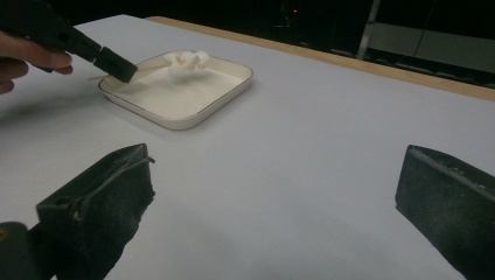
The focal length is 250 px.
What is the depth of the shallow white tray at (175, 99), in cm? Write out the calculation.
True size ≈ 14.3 cm
Edges: (126, 107), (248, 83)
Apparent size = sqrt((248 - 126)^2 + (107 - 83)^2) = 124 px
Distance = focal length * true size / apparent size = 250 * 14.3 / 124 = 28.8 cm
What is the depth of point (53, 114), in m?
0.282
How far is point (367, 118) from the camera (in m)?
0.282
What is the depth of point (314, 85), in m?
0.340
